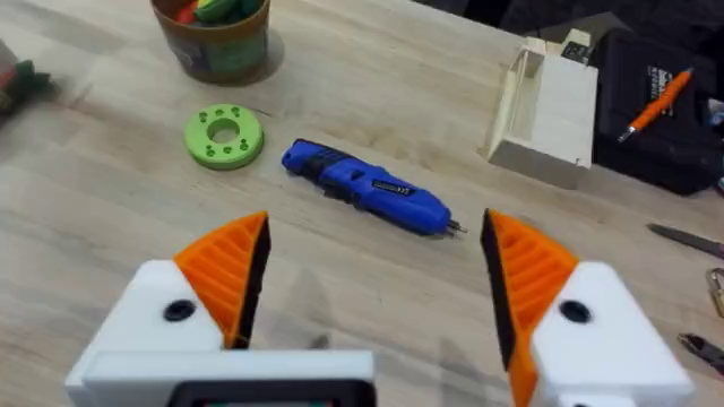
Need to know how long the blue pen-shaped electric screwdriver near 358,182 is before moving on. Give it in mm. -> 221 millimetres.
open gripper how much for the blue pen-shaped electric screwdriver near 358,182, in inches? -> 1.9 inches.
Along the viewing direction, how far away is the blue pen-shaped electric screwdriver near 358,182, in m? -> 0.464 metres.
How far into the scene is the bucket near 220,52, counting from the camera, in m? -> 0.497 metres.
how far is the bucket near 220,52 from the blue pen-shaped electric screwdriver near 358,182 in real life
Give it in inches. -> 9.1 inches.
